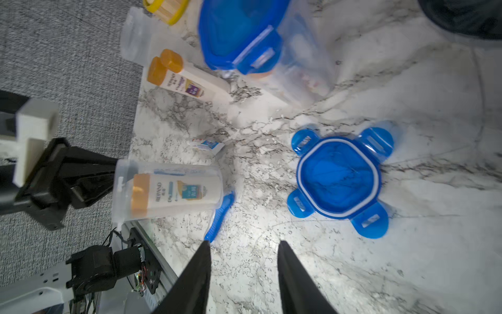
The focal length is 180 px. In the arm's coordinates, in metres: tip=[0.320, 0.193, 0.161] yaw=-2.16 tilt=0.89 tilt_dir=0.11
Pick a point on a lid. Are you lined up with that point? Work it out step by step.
Lid: pixel (241, 41)
Where the gripper would land, going straight down: (322, 216)
Error right in the image: about -0.006 m
Error up in the image: about 0.126 m
Image right, in the arm's axes = (cos(yaw), sin(yaw)) = (cos(-2.16), sin(-2.16)) = (-0.556, -0.831)
Image up, in the arm's axes = (-sin(yaw), cos(yaw)) = (0.831, -0.556)
Move = error right * image right + error up * image up = -0.006 * (-0.556, -0.831) + 0.126 * (0.831, -0.556) = (0.108, -0.065) m
New position = tip + move = (0.320, 0.193) + (0.108, -0.065) = (0.428, 0.128) m
Distance to move = sqrt(0.108^2 + (-0.065)^2) = 0.126 m
Lined up (within 0.02 m)? 0.126 >= 0.02, so no
